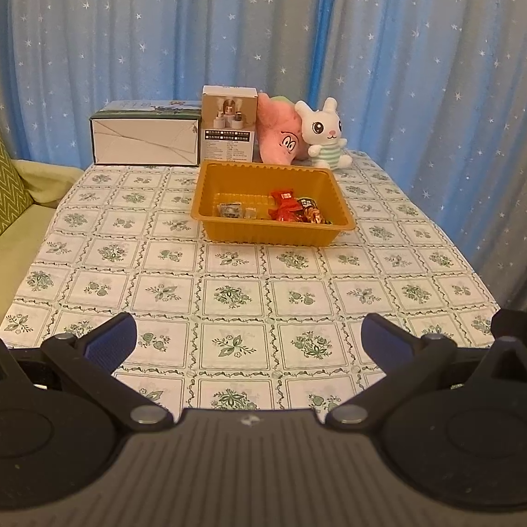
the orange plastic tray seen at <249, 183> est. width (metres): 0.275
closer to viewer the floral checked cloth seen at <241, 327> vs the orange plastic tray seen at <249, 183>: floral checked cloth
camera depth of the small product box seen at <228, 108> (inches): 31.1
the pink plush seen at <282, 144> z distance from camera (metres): 0.839
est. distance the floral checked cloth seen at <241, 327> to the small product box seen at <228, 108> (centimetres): 54.4
